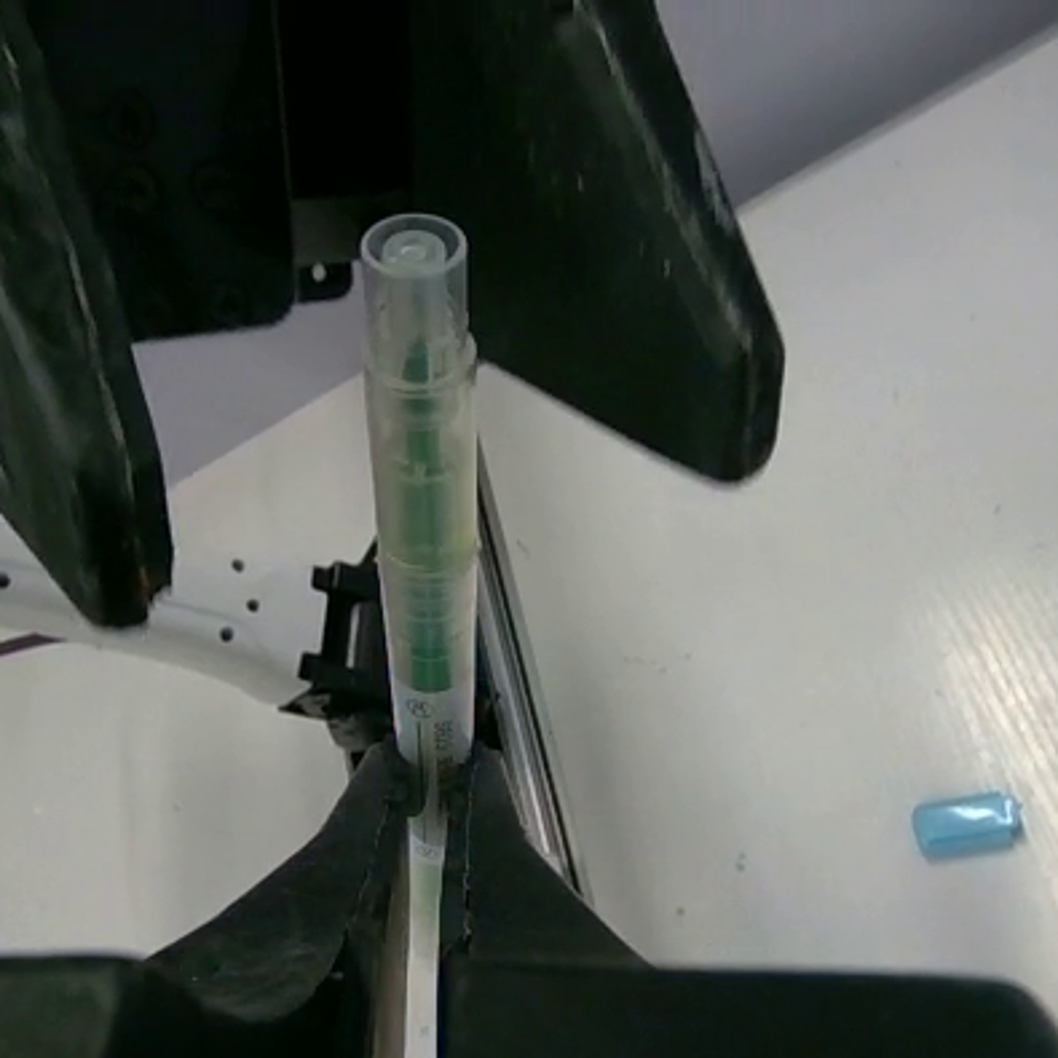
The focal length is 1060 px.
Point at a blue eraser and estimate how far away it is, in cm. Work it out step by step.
Pixel: (976, 823)
Opposite edges: (914, 834), (1019, 815)
Size in the image = √((1019 - 914)² + (834 - 815)²) = 107 px
True size ≈ 4.5 cm
Depth = focal length · true size / size in the image = 1060 · 4.5 / 107 = 44.6 cm
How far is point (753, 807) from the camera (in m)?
0.537
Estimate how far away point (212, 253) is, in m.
0.141
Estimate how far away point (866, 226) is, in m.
0.622
